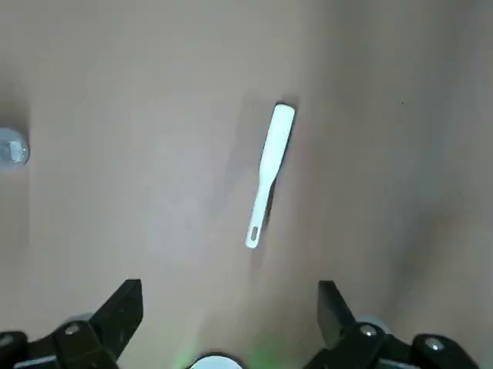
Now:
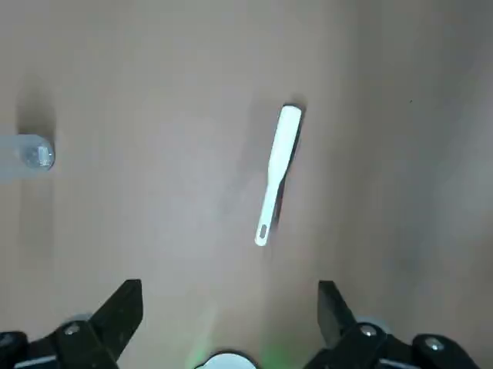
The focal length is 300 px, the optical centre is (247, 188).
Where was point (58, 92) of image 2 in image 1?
[32, 84]
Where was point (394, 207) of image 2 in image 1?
[384, 209]
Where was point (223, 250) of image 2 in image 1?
[212, 253]
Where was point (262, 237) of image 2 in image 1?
[253, 240]
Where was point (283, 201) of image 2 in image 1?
[273, 202]
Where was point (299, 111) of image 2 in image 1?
[292, 110]
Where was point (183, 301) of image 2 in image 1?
[169, 305]
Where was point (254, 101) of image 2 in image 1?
[245, 99]
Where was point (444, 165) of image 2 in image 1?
[433, 168]
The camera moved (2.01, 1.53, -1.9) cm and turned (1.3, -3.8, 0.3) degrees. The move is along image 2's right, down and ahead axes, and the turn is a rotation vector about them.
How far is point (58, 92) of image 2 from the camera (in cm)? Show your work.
In image 1: (32, 84)
Lens distortion: small
Corrected for the turn = (32, 84) rotated by (-1.3, 3.8, -0.3) degrees = (62, 97)
Shift in y = 97 - 92 = 5 px, too small to triangulate
Estimated depth: about 64.1 cm
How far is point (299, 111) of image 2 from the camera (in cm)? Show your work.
In image 1: (292, 110)
Lens distortion: small
Corrected for the turn = (292, 110) rotated by (-1.3, 3.8, -0.3) degrees = (312, 116)
Shift in x = 312 - 299 = 13 px
Pixels from centre = 312 - 247 = 65 px
Depth = (focal length * move right - pixels from centre * move ahead) / shift = (300 * 2.01 - 65 * (-1.9)) / 13 = (603 - (-123.5)) / 13 = 726.5 / 13 = 55.9 cm
